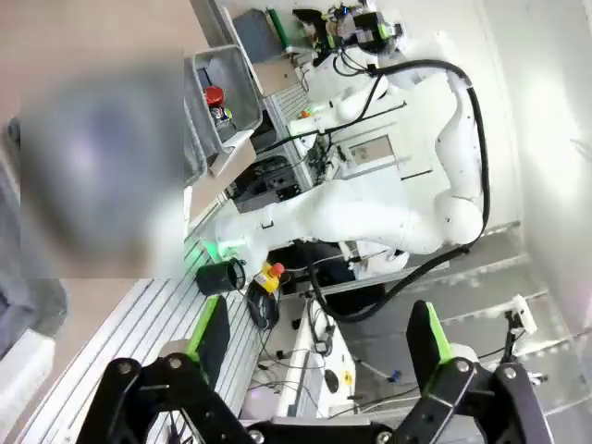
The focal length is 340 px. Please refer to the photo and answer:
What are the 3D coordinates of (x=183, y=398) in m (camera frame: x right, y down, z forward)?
(-0.032, 0.049, 0.084)

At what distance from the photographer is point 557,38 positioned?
1581 mm

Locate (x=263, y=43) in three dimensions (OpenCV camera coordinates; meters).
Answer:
(-0.176, -0.992, 1.620)

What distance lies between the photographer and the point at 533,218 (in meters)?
2.86

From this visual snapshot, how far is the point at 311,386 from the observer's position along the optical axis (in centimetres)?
99.2

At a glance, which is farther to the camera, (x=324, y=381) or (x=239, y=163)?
(x=324, y=381)

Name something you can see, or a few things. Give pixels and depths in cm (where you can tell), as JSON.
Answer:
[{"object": "can basket", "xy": [248, 92], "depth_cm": 84.9}, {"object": "red can", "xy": [214, 95]}]

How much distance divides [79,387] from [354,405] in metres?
1.19

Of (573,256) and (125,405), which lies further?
(573,256)

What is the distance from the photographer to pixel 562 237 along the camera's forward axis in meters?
2.30

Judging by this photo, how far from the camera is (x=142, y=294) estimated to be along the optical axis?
65.0cm

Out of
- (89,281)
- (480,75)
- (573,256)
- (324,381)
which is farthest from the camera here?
(480,75)

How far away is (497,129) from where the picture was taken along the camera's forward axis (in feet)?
9.54

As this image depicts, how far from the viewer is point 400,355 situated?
279.6 cm

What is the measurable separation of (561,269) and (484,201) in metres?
2.65

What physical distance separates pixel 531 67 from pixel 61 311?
3204 mm

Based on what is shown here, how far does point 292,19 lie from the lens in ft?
6.07

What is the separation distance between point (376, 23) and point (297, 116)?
1622mm
